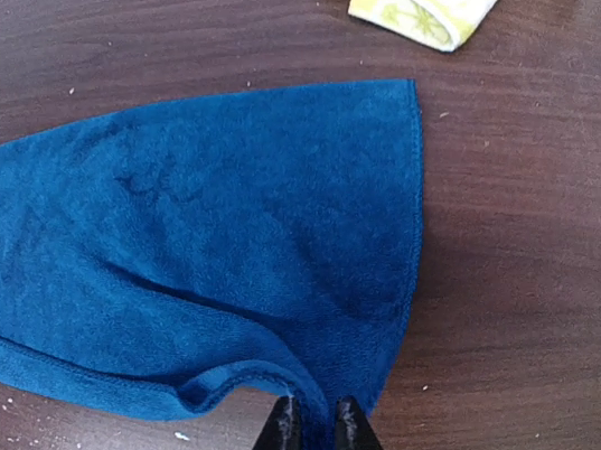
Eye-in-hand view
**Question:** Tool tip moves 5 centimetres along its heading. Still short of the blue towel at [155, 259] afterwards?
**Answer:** Yes.

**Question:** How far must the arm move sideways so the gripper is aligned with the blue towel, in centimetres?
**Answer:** Left by 9.3 centimetres.

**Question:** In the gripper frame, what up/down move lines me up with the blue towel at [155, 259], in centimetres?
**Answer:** Down by 2.3 centimetres.

